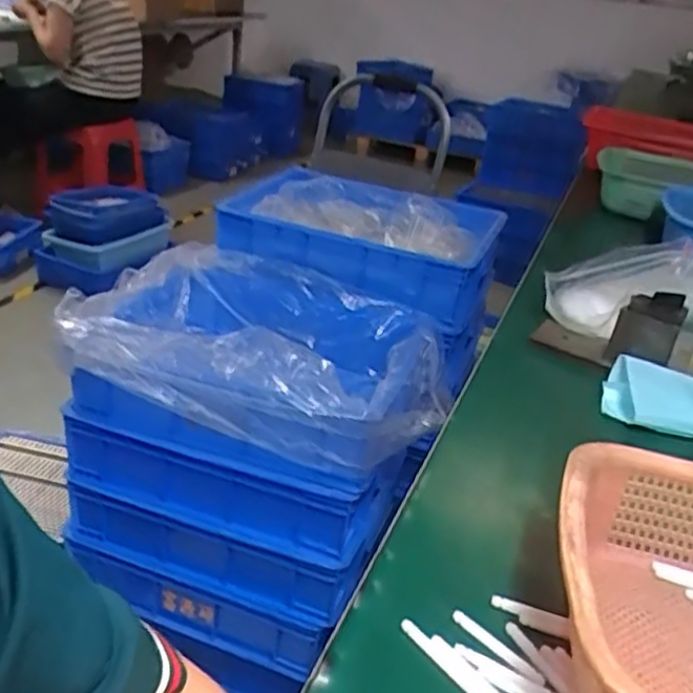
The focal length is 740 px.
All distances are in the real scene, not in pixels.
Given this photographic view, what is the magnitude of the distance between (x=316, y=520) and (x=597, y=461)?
0.466 metres

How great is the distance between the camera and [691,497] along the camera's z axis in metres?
0.457

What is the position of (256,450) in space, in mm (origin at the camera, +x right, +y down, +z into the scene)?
(-100, 116, 821)

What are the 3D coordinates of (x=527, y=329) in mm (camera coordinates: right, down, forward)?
(180, -17, 739)

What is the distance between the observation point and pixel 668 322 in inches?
26.27

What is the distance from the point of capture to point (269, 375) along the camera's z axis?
2.614ft

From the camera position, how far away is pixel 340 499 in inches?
32.80

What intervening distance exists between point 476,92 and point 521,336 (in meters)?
2.169

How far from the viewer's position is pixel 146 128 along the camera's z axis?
2605mm

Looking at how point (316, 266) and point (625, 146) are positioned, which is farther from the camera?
point (625, 146)

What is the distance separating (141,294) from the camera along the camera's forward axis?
3.204 feet

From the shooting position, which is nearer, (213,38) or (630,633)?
(630,633)

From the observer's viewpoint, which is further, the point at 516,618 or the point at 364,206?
the point at 364,206

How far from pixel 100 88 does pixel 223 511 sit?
5.401 feet

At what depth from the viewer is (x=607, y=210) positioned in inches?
44.91

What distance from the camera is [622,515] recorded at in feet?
1.529

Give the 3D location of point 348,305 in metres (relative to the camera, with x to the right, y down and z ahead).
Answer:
(0.002, -0.057, 1.017)

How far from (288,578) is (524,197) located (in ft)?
6.477

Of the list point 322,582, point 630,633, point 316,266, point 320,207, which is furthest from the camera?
point 320,207

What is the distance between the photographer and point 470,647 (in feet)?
1.319

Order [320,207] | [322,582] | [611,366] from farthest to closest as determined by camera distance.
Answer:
[320,207]
[322,582]
[611,366]

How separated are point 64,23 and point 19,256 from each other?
665 mm

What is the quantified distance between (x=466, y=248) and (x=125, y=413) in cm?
52.3
